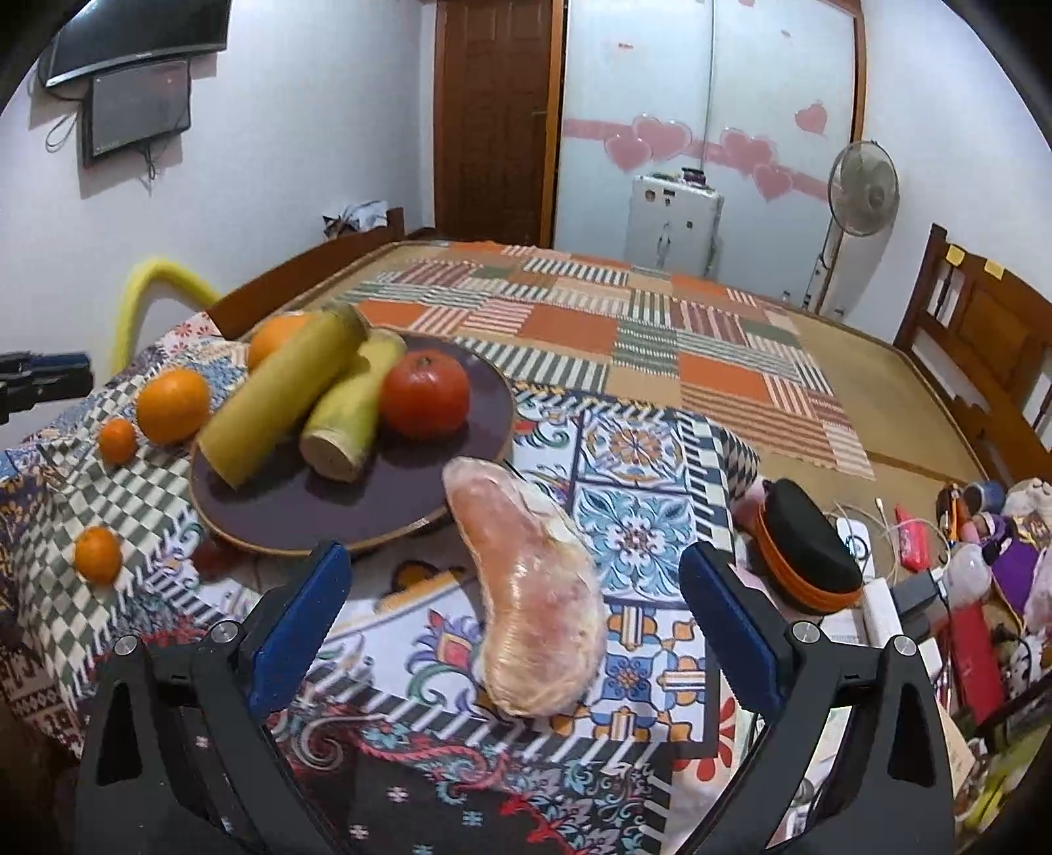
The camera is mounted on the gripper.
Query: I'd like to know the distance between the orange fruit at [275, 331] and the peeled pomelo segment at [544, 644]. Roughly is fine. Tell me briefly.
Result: Somewhere around 221 millimeters.
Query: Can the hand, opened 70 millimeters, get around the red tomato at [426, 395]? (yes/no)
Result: yes
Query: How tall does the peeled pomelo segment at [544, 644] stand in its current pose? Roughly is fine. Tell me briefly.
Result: I'd say 39 millimeters.
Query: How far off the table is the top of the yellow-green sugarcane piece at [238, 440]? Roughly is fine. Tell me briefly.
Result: It reaches 76 millimeters.
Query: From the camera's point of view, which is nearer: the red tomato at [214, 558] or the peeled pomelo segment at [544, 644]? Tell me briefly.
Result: That would be the peeled pomelo segment.
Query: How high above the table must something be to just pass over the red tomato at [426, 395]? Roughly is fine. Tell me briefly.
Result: It reaches 54 millimeters.
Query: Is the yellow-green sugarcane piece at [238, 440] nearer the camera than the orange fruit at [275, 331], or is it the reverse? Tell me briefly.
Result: I'd say the yellow-green sugarcane piece.
